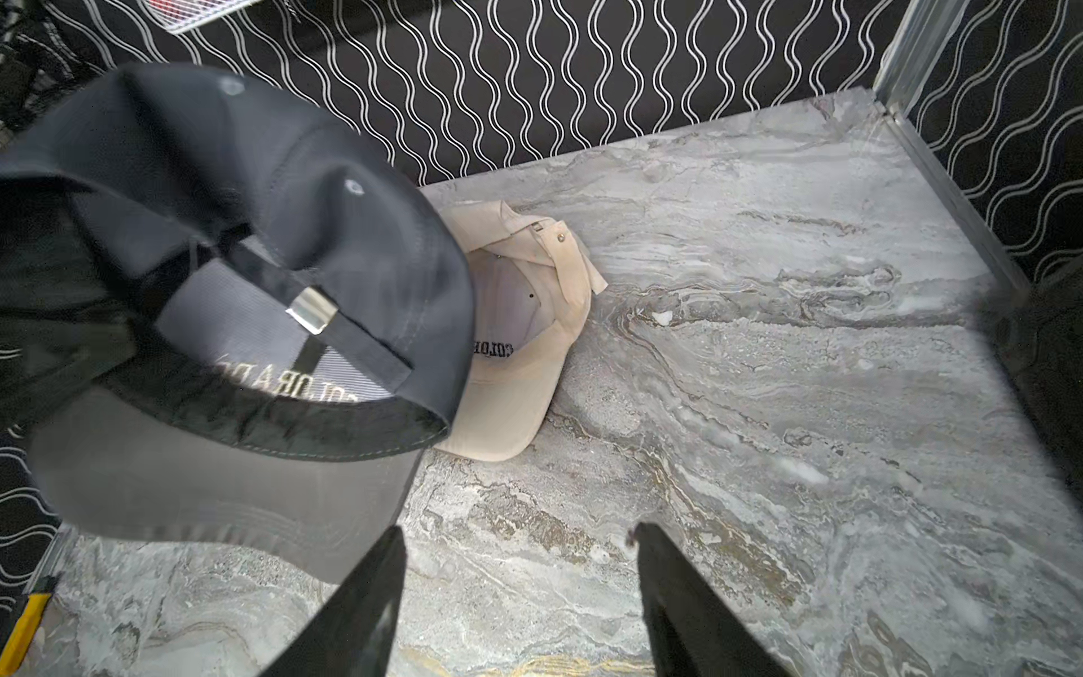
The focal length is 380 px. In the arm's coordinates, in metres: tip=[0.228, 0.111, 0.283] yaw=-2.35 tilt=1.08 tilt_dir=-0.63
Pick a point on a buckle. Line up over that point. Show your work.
Buckle: at (311, 311)
Spot straight below the gripper: (612, 589)
Error right in the image: about -0.141 m
Error up in the image: about 0.120 m
Image right, in the arm's axes = (cos(yaw), sin(yaw)) = (cos(-2.35), sin(-2.35)) = (-0.703, -0.711)
Image up, in the arm's axes = (-sin(yaw), cos(yaw)) = (0.711, -0.703)
Move = error right * image right + error up * image up = -0.141 * (-0.703, -0.711) + 0.120 * (0.711, -0.703) = (0.184, 0.016) m
Target = tip + move = (0.228, 0.111) + (0.184, 0.016) = (0.412, 0.127) m
Distance to move = sqrt(0.184^2 + 0.016^2) = 0.185 m
Lined up before the move (within 0.02 m)? 0.185 >= 0.02, so no
